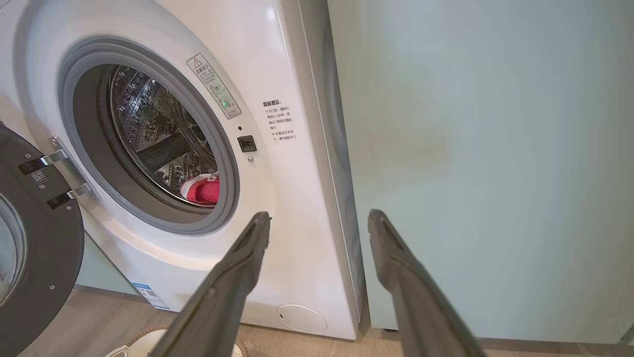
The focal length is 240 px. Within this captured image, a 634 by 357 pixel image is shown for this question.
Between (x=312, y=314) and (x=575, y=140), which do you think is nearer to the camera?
(x=575, y=140)

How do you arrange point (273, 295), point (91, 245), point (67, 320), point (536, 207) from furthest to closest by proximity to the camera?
point (67, 320)
point (91, 245)
point (273, 295)
point (536, 207)

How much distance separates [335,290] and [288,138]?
290 mm

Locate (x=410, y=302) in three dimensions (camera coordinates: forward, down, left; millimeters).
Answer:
(66, 34, -26)

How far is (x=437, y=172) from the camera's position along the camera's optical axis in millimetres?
280

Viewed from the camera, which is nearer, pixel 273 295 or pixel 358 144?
pixel 358 144

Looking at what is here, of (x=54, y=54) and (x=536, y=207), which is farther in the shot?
(x=54, y=54)

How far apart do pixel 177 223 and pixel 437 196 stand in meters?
0.462

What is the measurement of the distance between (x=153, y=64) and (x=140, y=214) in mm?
317

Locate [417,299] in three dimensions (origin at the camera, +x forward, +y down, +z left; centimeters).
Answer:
(6.5, 3.3, -2.8)

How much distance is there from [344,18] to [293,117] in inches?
4.31

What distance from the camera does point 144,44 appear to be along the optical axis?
0.285m

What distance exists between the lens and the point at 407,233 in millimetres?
335

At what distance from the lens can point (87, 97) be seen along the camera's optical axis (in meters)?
0.387

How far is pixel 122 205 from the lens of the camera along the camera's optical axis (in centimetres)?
47.2

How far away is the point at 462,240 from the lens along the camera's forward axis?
0.321m

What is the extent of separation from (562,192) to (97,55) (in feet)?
1.966

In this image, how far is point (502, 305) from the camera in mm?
367

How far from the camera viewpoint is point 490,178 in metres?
0.270

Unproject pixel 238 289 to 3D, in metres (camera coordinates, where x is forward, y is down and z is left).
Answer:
(0.072, 0.033, 0.023)

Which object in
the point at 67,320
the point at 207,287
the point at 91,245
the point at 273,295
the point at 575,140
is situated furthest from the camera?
the point at 67,320

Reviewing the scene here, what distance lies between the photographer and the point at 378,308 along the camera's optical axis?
43.2 cm

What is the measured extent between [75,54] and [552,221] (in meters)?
0.658
